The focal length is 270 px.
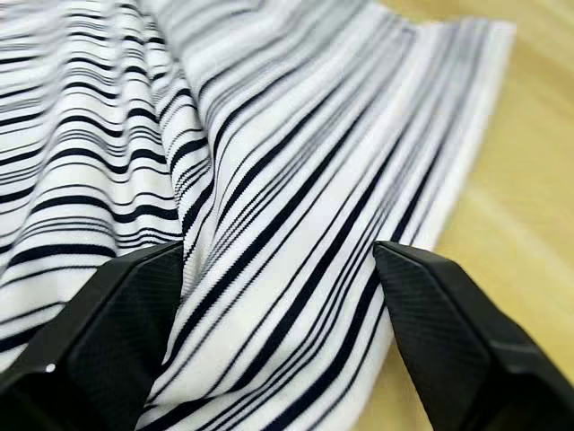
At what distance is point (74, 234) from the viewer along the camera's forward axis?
0.092 m

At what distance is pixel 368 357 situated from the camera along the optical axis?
83 mm

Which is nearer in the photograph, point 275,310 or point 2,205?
point 275,310

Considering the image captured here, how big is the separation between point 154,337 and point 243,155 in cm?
6.9

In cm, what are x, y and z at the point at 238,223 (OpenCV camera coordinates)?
(-1.7, -0.3, 9.6)

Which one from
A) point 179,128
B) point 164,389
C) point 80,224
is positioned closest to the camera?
point 164,389

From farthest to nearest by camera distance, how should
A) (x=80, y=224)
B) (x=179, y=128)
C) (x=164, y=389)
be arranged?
1. (x=179, y=128)
2. (x=80, y=224)
3. (x=164, y=389)

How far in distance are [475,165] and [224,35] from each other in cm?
13.2

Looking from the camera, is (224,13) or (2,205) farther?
(224,13)

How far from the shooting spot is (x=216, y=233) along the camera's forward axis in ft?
0.314

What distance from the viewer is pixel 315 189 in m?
0.107

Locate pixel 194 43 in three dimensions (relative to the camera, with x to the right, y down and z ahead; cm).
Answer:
(-4.4, -8.9, 12.9)

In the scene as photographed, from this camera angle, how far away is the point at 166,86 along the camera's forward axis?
0.436 feet

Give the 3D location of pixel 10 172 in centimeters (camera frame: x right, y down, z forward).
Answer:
(-11.6, -2.4, 11.2)

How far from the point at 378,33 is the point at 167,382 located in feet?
0.610

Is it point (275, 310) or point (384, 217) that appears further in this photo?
point (384, 217)

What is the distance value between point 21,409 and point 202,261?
0.053m

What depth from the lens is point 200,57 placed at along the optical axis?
0.126 metres

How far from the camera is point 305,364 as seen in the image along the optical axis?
0.080 meters

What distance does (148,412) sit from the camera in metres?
0.071

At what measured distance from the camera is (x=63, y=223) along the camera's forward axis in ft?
0.301

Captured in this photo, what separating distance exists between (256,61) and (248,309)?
0.375ft

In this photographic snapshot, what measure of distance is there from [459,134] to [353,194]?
6.3 centimetres
